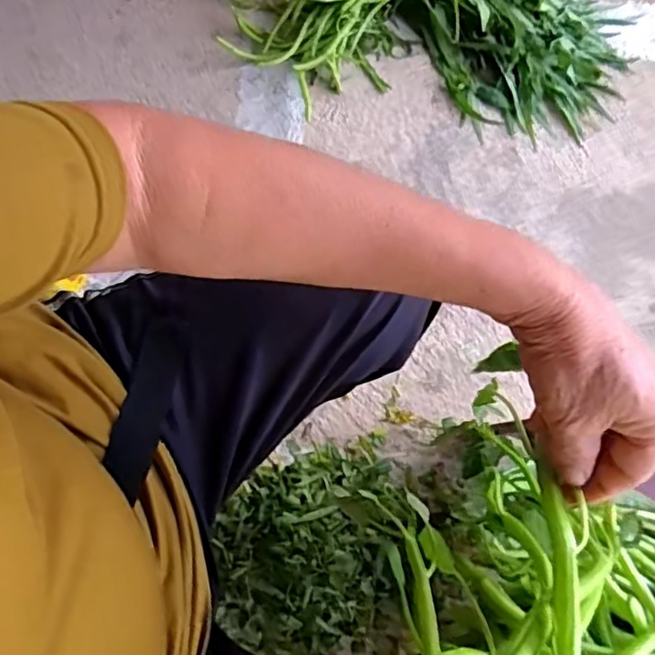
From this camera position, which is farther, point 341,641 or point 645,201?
point 645,201

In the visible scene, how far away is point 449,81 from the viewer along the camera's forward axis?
3.363ft

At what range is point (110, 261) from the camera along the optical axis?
0.988 ft

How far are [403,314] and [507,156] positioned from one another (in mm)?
645

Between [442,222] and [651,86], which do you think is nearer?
[442,222]

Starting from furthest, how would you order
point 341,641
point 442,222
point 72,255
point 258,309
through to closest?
point 341,641 → point 258,309 → point 442,222 → point 72,255

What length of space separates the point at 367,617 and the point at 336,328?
544 millimetres

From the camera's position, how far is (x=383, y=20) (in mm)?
1035

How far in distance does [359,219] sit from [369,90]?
830 millimetres

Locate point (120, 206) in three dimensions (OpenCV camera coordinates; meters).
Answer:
(-0.089, -0.052, 0.257)

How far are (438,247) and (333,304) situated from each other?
18.6 cm

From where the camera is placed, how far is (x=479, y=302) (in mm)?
299

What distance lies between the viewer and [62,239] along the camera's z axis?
0.241 metres

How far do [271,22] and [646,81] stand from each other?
66.2 centimetres

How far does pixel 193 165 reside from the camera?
0.259 m

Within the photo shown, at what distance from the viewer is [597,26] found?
106.7 cm

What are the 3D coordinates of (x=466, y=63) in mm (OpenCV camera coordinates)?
(242, -461, 1051)

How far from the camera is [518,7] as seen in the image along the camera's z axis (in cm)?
100.7

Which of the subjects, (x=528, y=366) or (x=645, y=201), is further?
(x=645, y=201)

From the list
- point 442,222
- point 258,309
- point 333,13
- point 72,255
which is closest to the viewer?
point 72,255

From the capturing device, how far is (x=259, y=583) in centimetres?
84.8

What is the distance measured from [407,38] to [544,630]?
102.4 centimetres

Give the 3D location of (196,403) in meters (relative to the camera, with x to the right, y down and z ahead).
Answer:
(-0.098, 0.056, 0.457)
